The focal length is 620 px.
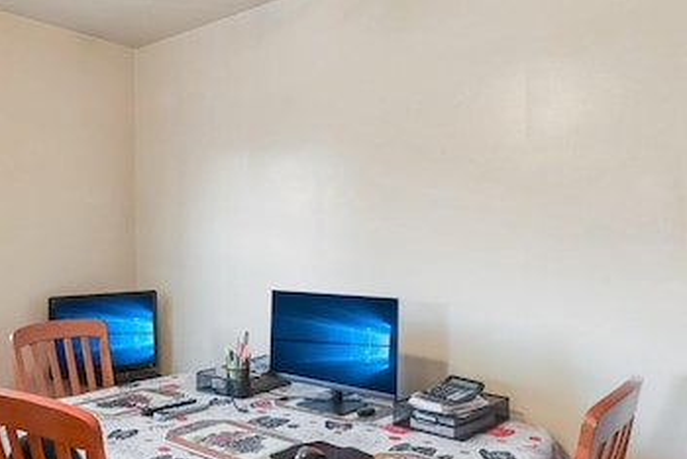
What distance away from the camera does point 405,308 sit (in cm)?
233

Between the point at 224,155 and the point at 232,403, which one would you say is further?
the point at 224,155

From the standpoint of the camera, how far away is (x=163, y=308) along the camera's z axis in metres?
3.11

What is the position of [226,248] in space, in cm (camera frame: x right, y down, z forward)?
(-56, 9, 287)

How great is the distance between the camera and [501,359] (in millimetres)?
2138

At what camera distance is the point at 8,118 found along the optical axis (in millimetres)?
2654

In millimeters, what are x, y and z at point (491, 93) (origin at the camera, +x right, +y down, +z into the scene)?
(477, -449, 2182)

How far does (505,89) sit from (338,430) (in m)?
1.23

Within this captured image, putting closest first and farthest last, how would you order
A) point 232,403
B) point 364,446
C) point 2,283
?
point 364,446
point 232,403
point 2,283

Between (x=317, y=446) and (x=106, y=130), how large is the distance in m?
2.17

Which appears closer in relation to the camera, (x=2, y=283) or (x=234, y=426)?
(x=234, y=426)

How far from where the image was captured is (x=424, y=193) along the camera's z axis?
7.56 ft

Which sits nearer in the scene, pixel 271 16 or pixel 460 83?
pixel 460 83

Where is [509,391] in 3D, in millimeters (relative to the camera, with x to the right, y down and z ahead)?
(531, 535, 2111)

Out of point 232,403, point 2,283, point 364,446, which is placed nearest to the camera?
point 364,446

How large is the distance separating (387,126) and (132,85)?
1.60 meters

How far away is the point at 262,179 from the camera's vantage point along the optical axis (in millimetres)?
2748

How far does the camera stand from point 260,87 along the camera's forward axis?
2765 mm

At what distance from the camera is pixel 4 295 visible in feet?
8.56

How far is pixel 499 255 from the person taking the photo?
2155 mm

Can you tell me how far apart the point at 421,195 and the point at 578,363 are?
0.76 meters

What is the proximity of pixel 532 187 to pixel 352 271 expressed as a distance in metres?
0.74

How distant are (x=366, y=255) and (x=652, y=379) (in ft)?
3.30
